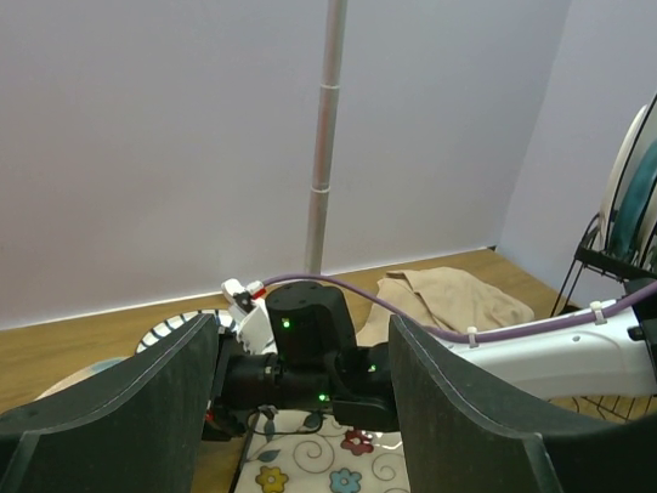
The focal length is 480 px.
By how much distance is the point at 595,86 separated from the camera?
896 millimetres

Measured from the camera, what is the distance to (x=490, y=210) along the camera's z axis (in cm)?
106.9

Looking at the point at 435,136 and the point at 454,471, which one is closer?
the point at 454,471

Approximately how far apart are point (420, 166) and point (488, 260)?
11.22 inches

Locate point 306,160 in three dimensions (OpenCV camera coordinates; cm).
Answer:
(-3.7, -14.3, 80.3)

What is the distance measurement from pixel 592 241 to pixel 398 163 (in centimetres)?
41.0

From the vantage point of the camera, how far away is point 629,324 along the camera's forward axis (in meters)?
0.338

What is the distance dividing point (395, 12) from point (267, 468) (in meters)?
0.680

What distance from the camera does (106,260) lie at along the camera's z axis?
2.364 feet

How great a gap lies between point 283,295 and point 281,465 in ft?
0.709

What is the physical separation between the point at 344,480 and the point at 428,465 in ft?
1.536

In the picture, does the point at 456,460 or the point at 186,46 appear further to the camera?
the point at 186,46

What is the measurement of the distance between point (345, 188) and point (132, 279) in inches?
15.50

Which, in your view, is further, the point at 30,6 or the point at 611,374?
the point at 30,6

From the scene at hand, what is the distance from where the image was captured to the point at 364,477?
51.7 cm

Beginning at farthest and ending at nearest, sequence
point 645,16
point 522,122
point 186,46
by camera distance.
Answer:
point 522,122 > point 645,16 > point 186,46

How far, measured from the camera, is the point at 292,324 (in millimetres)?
421

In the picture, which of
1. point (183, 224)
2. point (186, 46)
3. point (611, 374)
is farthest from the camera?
point (183, 224)

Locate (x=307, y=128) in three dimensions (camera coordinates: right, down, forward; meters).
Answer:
(-0.034, -0.191, 0.779)

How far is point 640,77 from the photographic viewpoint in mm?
830

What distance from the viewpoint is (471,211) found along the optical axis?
41.10 inches

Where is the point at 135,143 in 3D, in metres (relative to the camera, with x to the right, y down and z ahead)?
(-0.271, -0.144, 0.667)

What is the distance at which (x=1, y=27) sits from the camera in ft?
1.786
